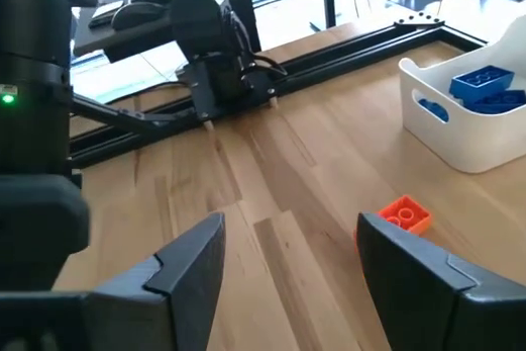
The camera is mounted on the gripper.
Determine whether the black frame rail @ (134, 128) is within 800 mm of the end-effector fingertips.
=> Yes
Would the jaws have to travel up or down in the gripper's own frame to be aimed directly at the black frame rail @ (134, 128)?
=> down
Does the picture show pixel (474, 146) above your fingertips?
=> Yes
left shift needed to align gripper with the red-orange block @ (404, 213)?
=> No
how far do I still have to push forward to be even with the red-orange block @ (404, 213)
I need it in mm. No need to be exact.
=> 176
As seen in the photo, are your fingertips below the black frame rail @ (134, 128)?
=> Yes
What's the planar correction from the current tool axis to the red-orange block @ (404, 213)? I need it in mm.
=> right by 120, down by 91
